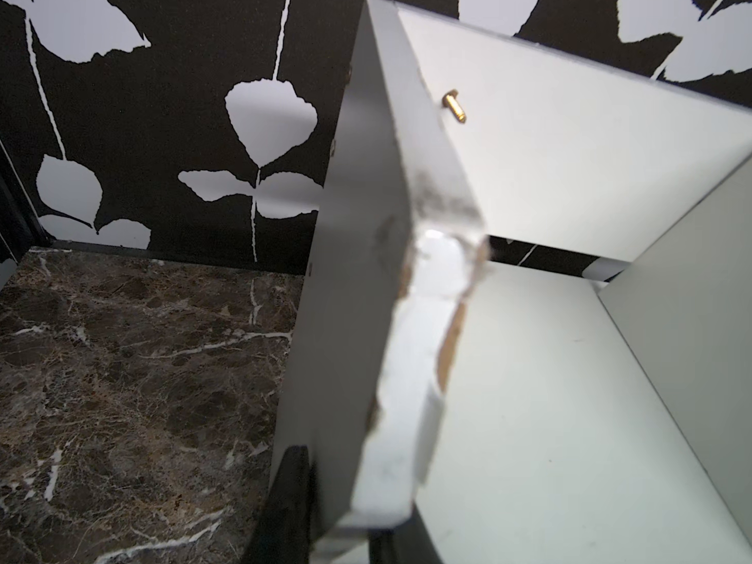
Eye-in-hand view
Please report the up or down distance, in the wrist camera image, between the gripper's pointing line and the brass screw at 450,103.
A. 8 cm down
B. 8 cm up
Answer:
B. 8 cm up
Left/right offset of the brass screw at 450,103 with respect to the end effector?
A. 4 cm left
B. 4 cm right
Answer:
B. 4 cm right
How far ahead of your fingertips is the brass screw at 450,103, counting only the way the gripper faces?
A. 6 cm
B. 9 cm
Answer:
B. 9 cm
